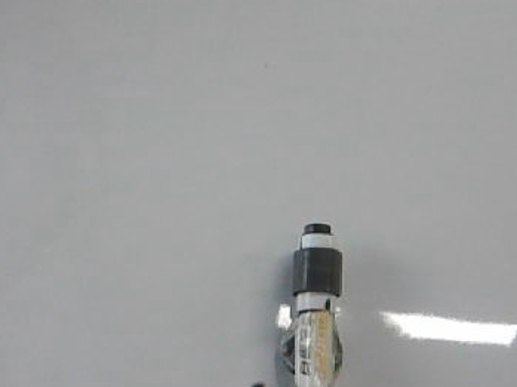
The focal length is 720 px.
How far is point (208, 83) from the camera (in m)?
0.374
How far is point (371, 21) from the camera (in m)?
0.380
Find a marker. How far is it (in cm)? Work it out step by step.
Position in the image: (313, 328)
Edges: (282, 343), (341, 343)
Size in pixels = 341 - 282 = 59 px
True size ≈ 2.8 cm
Depth = focal length · true size / size in pixels = 720 · 2.8 / 59 = 34.2 cm
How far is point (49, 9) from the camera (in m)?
0.375
